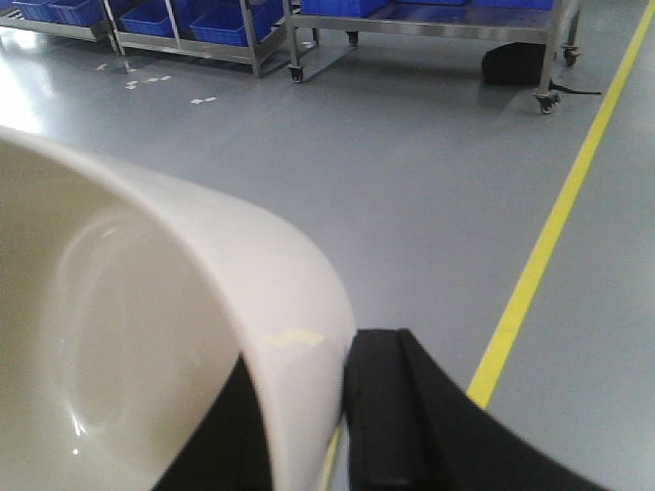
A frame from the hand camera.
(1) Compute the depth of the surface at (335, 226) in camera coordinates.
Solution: 6.0 feet from the camera.
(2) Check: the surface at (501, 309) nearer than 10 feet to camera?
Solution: Yes.
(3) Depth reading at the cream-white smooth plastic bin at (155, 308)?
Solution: Its depth is about 0.5 feet.
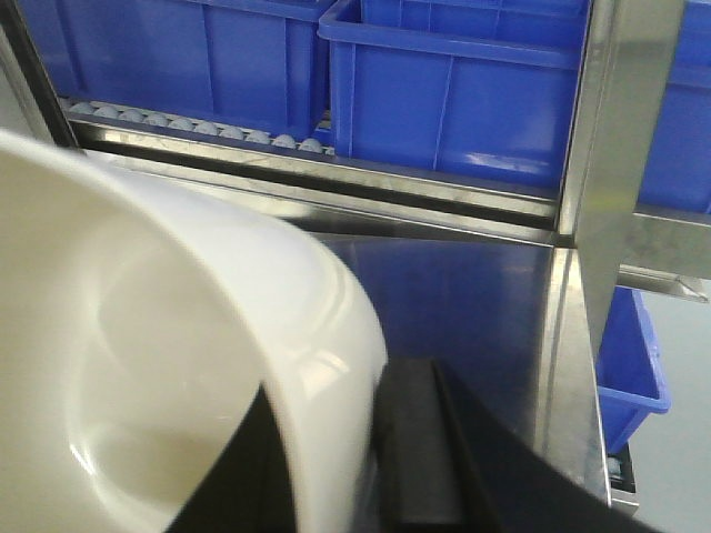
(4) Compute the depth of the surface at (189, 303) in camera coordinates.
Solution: 0.5 feet from the camera.
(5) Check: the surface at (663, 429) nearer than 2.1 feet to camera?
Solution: No.
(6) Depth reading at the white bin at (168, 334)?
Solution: Its depth is about 0.5 feet.
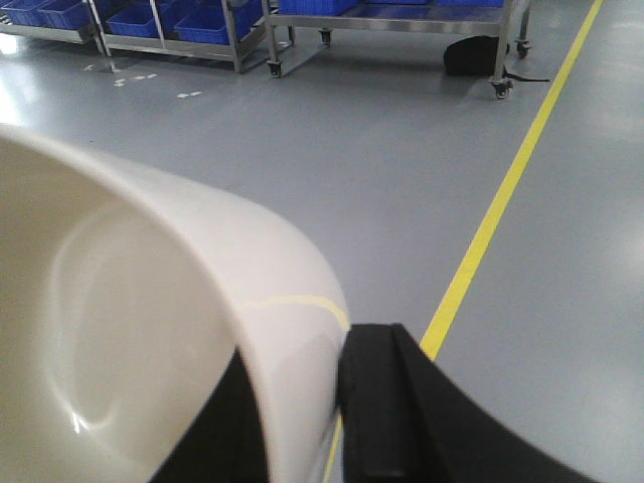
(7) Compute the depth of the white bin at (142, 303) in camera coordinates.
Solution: 0.5 feet from the camera.
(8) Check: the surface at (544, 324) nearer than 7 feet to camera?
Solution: Yes.
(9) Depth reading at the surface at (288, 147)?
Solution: Its depth is about 7.9 feet.
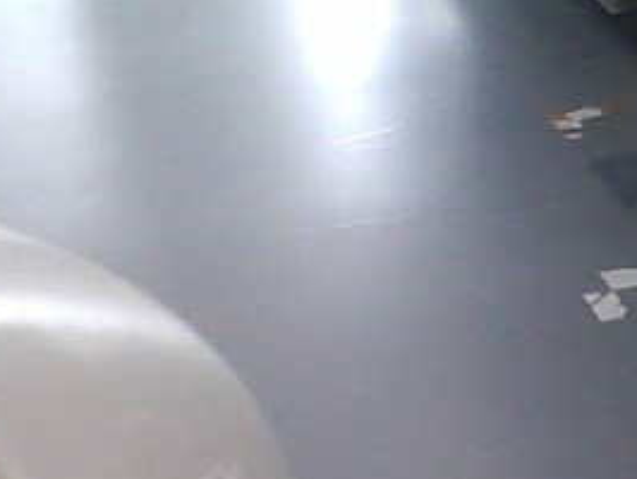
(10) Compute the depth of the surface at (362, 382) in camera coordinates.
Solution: 5.6 feet from the camera.
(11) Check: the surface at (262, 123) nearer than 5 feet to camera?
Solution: No.
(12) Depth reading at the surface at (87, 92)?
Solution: Its depth is about 8.6 feet.
